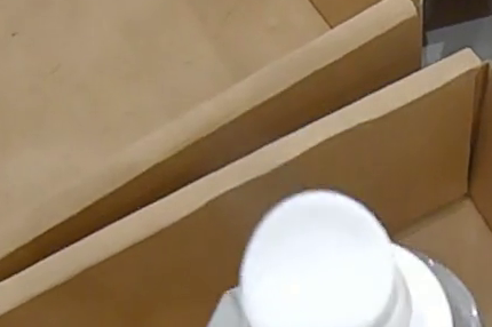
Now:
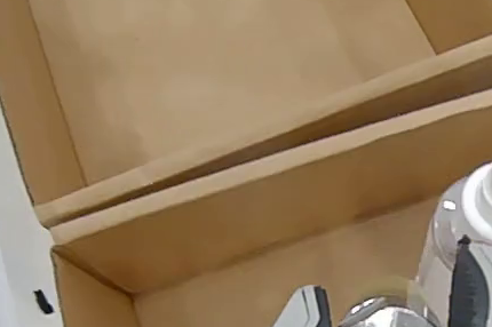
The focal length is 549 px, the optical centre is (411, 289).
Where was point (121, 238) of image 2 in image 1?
out of view
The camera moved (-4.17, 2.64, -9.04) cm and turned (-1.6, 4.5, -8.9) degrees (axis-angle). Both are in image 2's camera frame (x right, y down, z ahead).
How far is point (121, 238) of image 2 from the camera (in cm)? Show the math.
Match in image 1: out of view, so can't triangulate
Estimated depth ≈ 21.8 cm
